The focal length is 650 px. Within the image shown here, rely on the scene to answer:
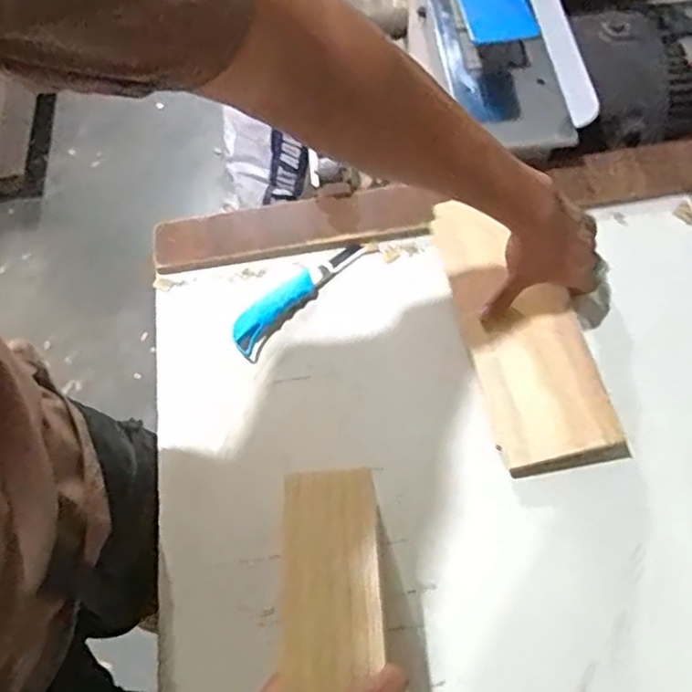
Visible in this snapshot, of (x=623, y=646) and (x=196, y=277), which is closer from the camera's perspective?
(x=623, y=646)

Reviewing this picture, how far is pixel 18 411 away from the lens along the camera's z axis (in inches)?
17.26

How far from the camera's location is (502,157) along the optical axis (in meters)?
0.54

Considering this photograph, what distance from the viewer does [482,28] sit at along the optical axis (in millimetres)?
881

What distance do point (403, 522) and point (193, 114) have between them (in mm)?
1843

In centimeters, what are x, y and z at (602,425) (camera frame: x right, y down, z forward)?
(25.1, 7.8, 63.7)

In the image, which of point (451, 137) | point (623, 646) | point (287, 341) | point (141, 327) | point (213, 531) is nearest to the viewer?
point (451, 137)

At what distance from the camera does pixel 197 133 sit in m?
2.13

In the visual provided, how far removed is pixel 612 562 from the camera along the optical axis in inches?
24.05

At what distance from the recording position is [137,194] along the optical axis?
6.836 feet

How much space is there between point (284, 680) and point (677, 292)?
58.9 cm

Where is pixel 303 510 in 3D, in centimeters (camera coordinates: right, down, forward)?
(-3.5, 13.8, 54.3)

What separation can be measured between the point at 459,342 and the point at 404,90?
32.2 centimetres

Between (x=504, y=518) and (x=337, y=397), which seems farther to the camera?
(x=337, y=397)

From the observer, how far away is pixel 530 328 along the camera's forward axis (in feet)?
2.26

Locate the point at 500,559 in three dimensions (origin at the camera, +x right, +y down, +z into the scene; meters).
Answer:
(0.149, 0.206, 0.627)

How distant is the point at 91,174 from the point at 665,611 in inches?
80.07

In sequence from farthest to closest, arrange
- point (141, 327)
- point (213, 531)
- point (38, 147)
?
point (38, 147), point (141, 327), point (213, 531)

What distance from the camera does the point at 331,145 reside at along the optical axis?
0.48 m

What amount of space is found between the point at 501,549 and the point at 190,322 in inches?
17.26

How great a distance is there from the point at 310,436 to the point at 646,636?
36.5 centimetres

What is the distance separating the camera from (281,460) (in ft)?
2.23
